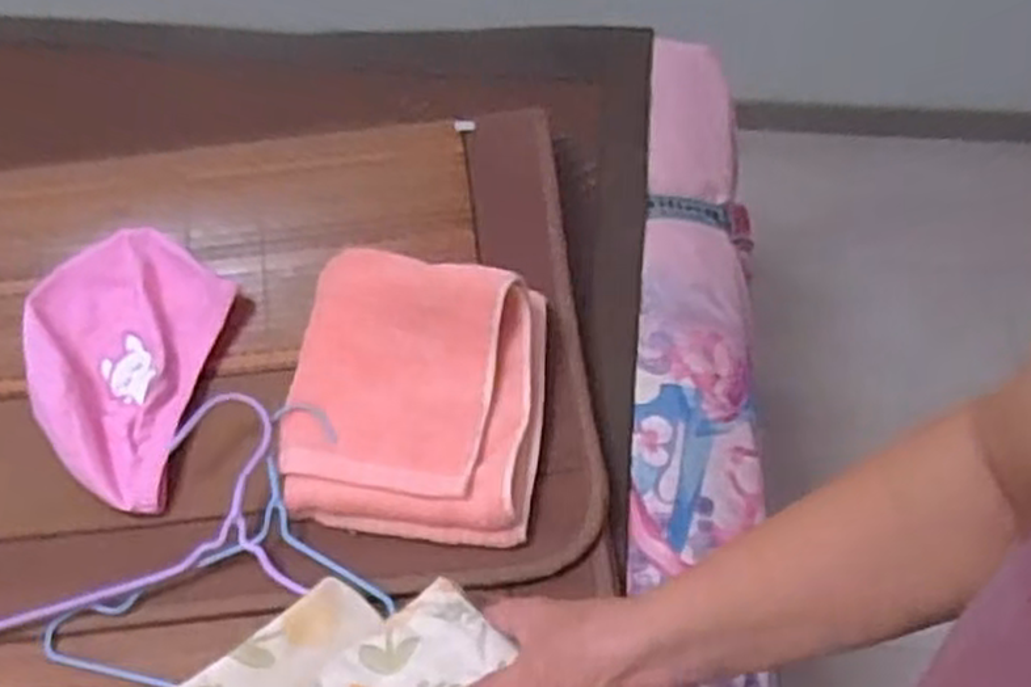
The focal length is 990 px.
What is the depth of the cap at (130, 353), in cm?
72.8
